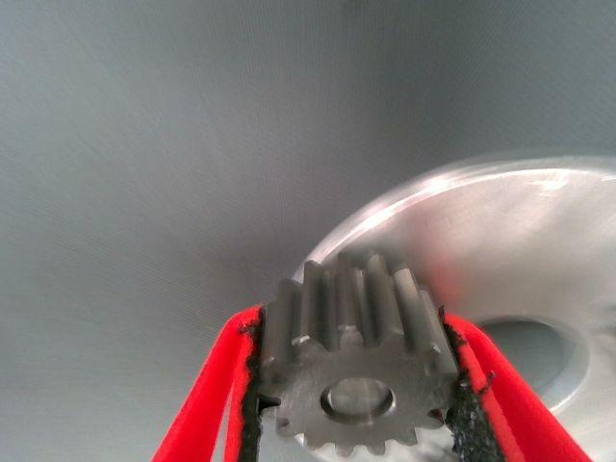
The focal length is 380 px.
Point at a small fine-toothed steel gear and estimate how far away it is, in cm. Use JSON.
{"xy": [360, 370], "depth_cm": 7.3}
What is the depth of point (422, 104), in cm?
8.1
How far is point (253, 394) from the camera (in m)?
0.07
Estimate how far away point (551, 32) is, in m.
0.07
